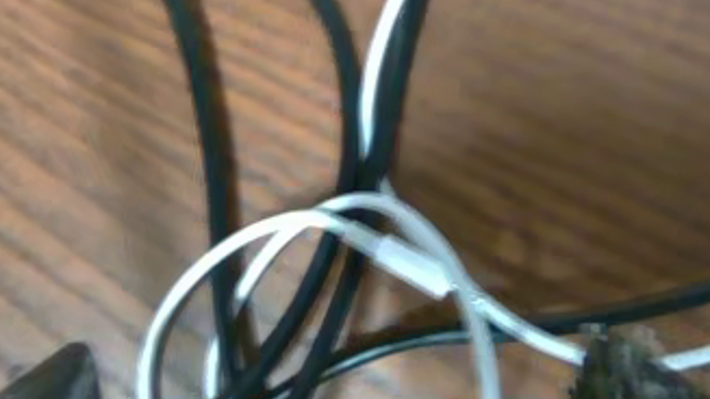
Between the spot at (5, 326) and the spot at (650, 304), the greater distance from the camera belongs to the spot at (5, 326).
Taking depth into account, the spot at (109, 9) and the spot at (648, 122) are 14.0 centimeters apart.
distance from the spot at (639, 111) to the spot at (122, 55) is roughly 13.1 centimeters
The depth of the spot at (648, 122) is 16.3 centimeters.
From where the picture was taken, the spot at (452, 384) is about 16.3 centimeters away.
